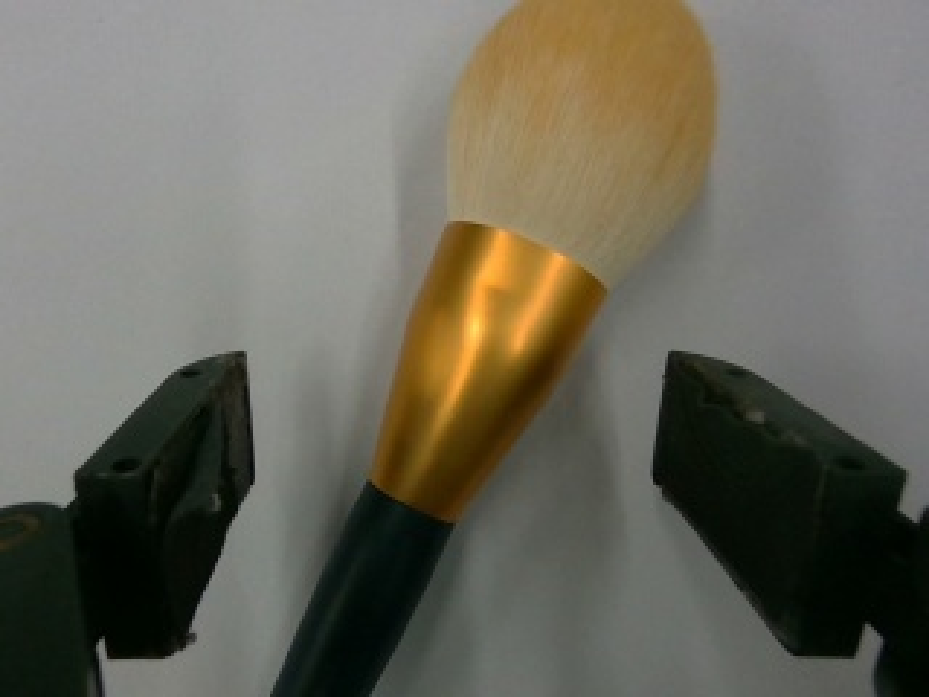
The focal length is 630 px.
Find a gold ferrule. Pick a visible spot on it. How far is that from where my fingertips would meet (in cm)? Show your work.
Where the fingertips would meet: pixel (461, 390), depth ≈ 11.4 cm
Gold ferrule: pixel (506, 303), depth ≈ 11.1 cm
Ahead = object depth - fingertip depth = 11.1 - 11.4 = -0.3 cm
Right of the fingertips ≈ 0.8 cm
Down from the fingertips ≈ -1.5 cm
Distance = √(ahead² + right² + down²) = √((-0.3)² + 0.8² + (-1.5)²) = 1.7 cm
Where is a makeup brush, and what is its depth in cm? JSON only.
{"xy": [584, 97], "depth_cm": 11.0}
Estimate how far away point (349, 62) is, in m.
0.14
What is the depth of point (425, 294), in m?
0.12
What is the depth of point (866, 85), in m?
0.14
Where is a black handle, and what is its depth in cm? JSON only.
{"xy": [390, 544], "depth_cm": 10.3}
